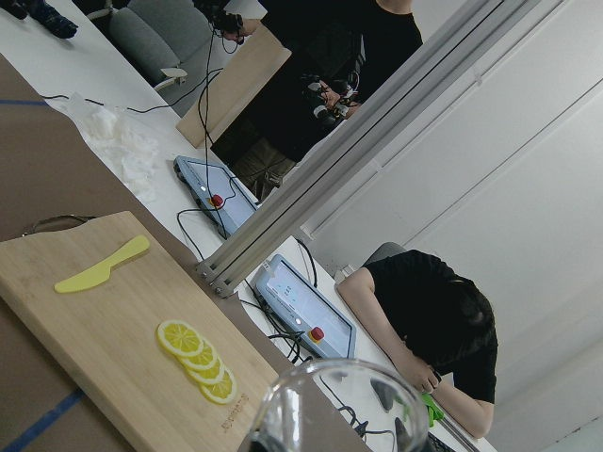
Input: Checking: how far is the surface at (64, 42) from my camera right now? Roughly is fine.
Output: Approximately 115 centimeters.
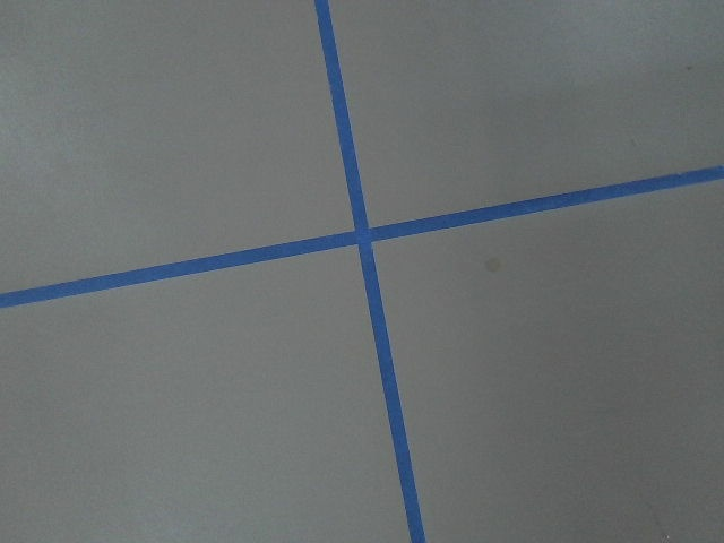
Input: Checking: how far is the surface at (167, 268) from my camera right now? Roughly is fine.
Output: Approximately 38 centimeters.
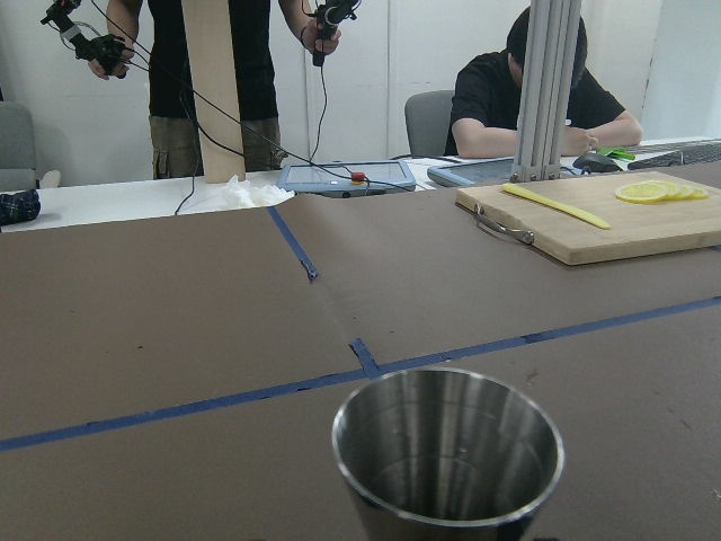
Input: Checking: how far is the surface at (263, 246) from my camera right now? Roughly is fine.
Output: Approximately 56 centimeters.
